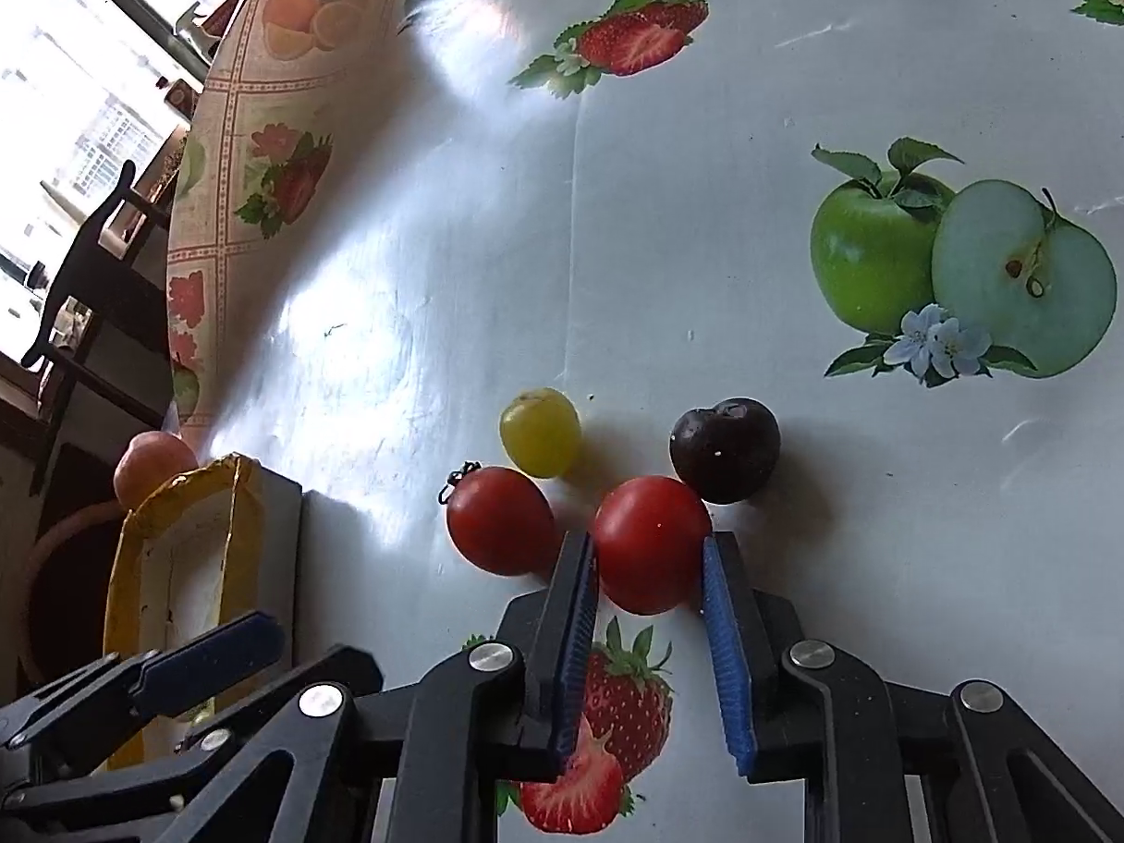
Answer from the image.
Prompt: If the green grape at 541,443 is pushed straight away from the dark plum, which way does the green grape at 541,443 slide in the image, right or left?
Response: left

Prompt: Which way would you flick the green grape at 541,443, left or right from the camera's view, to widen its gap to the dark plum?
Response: left

